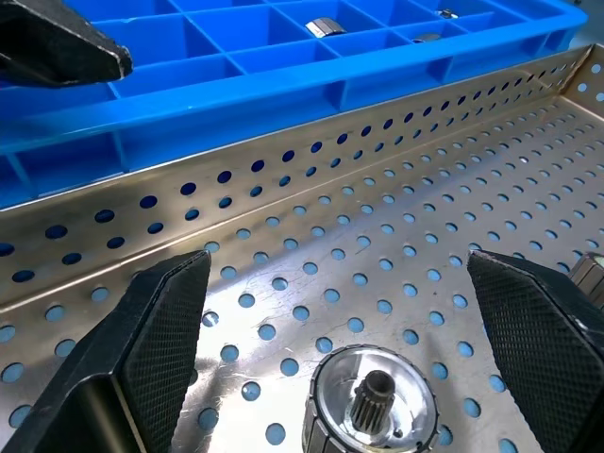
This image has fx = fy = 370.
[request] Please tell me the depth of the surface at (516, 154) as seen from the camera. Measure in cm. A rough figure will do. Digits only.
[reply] 25
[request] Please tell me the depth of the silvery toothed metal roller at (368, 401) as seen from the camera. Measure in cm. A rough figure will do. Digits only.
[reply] 9
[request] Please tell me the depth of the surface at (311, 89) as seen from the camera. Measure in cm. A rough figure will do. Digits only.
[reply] 17
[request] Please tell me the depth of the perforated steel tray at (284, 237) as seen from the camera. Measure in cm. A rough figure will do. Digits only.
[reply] 18
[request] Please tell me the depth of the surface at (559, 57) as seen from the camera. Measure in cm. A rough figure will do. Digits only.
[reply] 26
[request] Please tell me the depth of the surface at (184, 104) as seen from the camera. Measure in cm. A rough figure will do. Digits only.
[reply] 13
